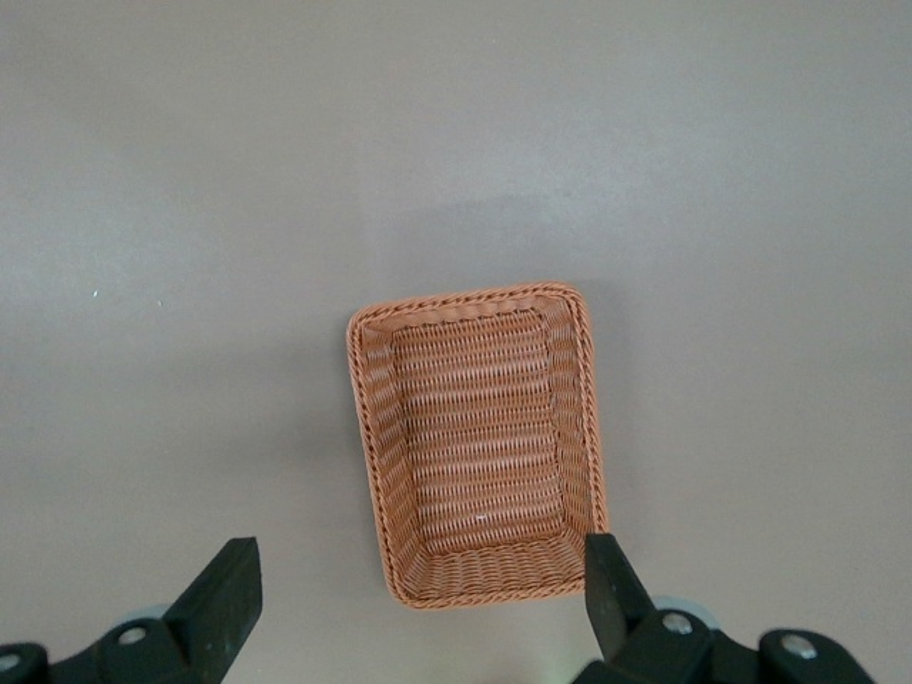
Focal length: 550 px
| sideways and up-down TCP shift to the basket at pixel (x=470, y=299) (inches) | 1.0 to the right / 2.3 up |
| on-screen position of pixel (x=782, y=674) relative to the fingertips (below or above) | below |
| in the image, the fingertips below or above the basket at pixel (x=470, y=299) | below |
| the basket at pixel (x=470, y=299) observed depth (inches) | 22.5 |
